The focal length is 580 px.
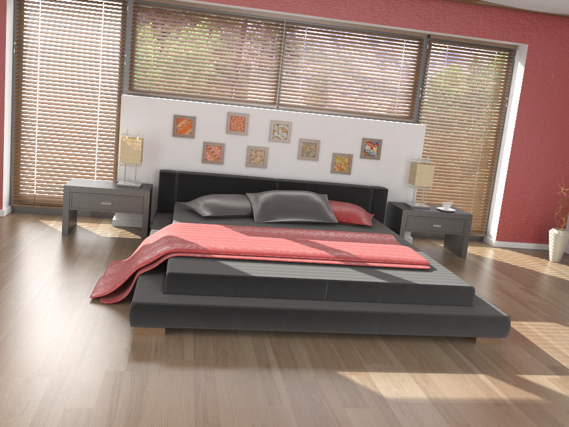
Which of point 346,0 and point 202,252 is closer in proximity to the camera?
point 202,252

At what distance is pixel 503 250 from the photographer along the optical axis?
19.7ft

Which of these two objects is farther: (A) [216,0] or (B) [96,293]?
(A) [216,0]

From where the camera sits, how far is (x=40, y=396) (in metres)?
2.41

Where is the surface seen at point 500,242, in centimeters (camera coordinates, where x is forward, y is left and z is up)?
(613, -230, -31)

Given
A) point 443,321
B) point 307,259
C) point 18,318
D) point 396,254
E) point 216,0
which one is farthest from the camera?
point 216,0

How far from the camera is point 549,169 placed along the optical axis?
19.9 feet

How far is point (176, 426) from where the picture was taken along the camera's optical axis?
2.30m

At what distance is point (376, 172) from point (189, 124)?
1.86 metres

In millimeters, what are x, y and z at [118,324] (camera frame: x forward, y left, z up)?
(3198, 912, -610)

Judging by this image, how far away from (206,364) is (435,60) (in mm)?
4196

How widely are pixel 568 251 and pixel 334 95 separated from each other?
9.89 feet

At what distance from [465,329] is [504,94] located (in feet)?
11.4

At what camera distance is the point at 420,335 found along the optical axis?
3.35 metres

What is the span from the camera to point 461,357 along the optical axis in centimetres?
323

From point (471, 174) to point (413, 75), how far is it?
1246 mm

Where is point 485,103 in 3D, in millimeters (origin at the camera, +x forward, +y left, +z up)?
(6005, -2102, 1148)

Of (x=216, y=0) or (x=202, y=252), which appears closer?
(x=202, y=252)

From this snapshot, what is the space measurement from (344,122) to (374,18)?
1021 mm

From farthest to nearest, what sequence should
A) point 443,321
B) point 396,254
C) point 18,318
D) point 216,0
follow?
point 216,0 → point 396,254 → point 443,321 → point 18,318

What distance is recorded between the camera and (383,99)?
582 cm

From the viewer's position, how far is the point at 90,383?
101 inches

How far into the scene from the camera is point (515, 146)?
5.95 meters
